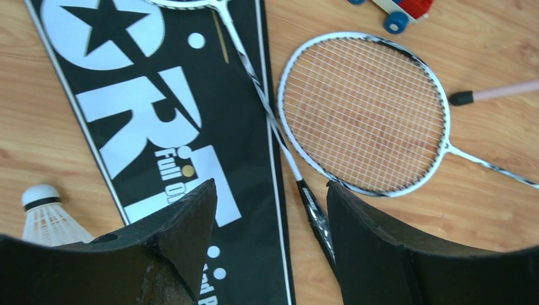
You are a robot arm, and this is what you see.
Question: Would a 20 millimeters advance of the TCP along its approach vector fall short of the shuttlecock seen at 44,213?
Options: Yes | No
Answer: Yes

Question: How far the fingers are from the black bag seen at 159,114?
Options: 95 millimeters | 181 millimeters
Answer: 181 millimeters

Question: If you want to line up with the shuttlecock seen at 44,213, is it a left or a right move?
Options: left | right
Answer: left

